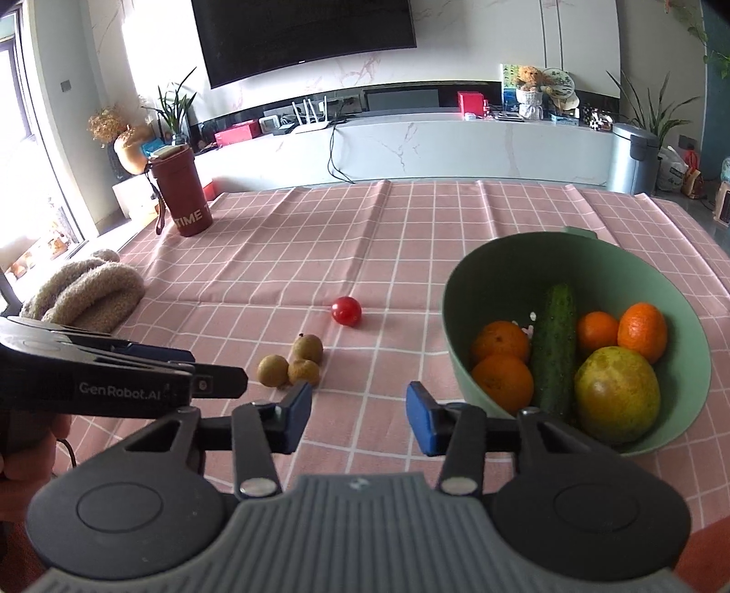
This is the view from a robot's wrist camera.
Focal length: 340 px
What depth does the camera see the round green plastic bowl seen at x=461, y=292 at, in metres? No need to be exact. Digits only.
0.23
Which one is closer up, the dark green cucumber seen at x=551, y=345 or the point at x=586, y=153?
dark green cucumber seen at x=551, y=345
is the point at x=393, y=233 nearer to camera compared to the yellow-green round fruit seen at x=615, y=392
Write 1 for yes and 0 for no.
0
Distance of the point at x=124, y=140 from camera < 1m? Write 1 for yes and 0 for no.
0
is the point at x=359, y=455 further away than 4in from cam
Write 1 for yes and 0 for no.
1
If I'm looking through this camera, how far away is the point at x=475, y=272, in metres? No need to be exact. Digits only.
0.24
